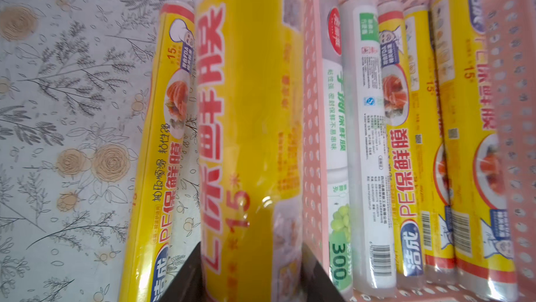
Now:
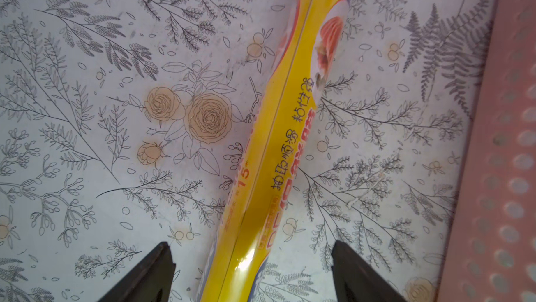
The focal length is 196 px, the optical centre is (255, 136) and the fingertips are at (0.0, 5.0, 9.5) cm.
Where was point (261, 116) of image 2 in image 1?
[140, 155]
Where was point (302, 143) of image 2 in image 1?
[171, 165]
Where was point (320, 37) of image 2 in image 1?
[167, 97]
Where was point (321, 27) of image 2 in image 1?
[167, 90]
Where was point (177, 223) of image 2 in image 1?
[100, 249]
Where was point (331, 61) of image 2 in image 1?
[183, 107]
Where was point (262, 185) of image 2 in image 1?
[146, 201]
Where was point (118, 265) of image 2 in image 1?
[55, 297]
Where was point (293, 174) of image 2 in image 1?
[170, 187]
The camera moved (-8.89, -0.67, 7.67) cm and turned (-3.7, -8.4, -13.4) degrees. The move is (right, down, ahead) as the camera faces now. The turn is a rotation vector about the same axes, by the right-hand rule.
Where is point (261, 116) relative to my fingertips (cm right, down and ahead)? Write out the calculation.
Match in image 1: (140, 155)
Lens distortion: small
Corrected for the turn = (140, 155) rotated by (3.7, 8.4, 13.4) degrees = (176, 119)
Shift in x = 176 - 261 = -85 px
Pixels from centre = 176 - 255 = -79 px
Depth = (focal length * move right - pixels from centre * move ahead) / shift = (196 * (-8.89) - (-79) * 7.67) / (-85) = (-1742.44 - (-605.93)) / (-85) = -1136.51 / (-85) = 13.4 cm
Right of the camera = (x - centre x) * depth / focal length = (261 - 255) * 13.4 / 196 = 0.4 cm
Down from the camera = (y - centre y) * depth / focal length = (116 - 136) * 13.4 / 196 = -1.4 cm
Offset = (right, down, depth) - fingertips = (0.4, -1.4, 13.4) - (0.0, 5.0, 9.5) = (0.4, -6.4, 3.9) cm
Between the fingers? no
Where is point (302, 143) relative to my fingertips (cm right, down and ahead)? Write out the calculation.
Match in image 1: (171, 165)
Lens distortion: small
Corrected for the turn = (171, 165) rotated by (3.7, 8.4, 13.4) degrees = (201, 135)
Shift in x = 201 - 302 = -101 px
Pixels from centre = 201 - 255 = -54 px
Depth = (focal length * move right - pixels from centre * move ahead) / shift = (196 * (-8.89) - (-54) * 7.67) / (-101) = (-1742.44 - (-414.18)) / (-101) = -1328.26 / (-101) = 13.2 cm
Right of the camera = (x - centre x) * depth / focal length = (302 - 255) * 13.2 / 196 = 3.2 cm
Down from the camera = (y - centre y) * depth / focal length = (143 - 136) * 13.2 / 196 = 0.5 cm
Offset = (right, down, depth) - fingertips = (3.2, 0.5, 13.2) - (0.0, 5.0, 9.5) = (3.2, -4.5, 3.7) cm
Between the fingers? no
